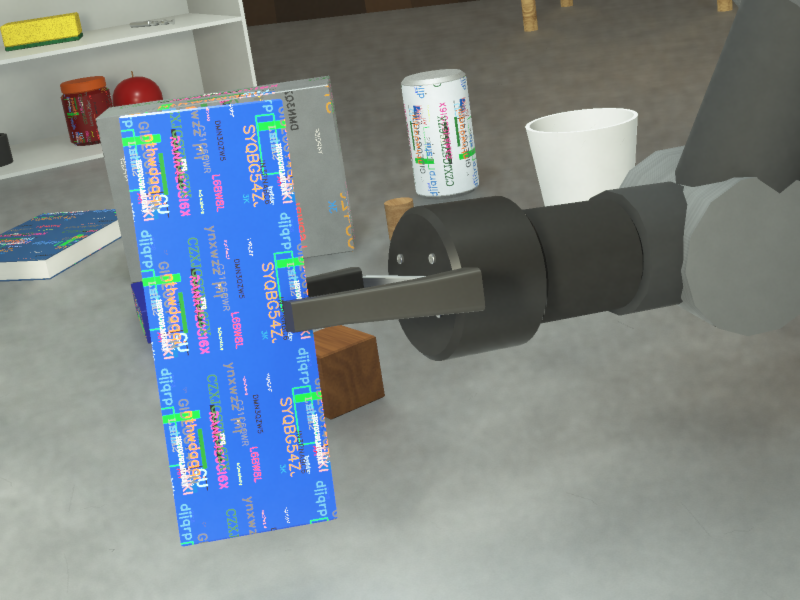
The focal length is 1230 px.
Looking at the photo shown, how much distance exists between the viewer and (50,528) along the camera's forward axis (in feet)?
2.197

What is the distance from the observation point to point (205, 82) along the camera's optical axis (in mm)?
2058

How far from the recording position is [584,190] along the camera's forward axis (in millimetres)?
978

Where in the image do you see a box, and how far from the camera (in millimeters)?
[228,319], 518 millimeters

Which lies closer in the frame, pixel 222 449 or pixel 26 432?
pixel 222 449

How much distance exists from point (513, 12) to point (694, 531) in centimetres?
240.3

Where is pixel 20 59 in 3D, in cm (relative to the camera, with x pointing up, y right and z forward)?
(33.1, -52.2, 168.7)

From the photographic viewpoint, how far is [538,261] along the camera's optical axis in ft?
1.909

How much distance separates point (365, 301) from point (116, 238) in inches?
32.01

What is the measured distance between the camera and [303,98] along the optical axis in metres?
1.066

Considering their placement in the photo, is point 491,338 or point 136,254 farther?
point 136,254

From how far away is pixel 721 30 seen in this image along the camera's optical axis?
2101 mm

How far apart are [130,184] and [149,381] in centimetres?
37.9

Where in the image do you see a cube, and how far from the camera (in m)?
[347, 369], 0.756 m

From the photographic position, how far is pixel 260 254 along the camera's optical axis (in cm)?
51.9

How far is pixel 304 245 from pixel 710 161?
1.760 ft

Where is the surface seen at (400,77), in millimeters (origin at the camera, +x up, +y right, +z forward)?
(382, 1, 2106)

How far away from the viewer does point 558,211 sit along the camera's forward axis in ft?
2.020

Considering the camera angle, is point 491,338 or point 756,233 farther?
point 756,233
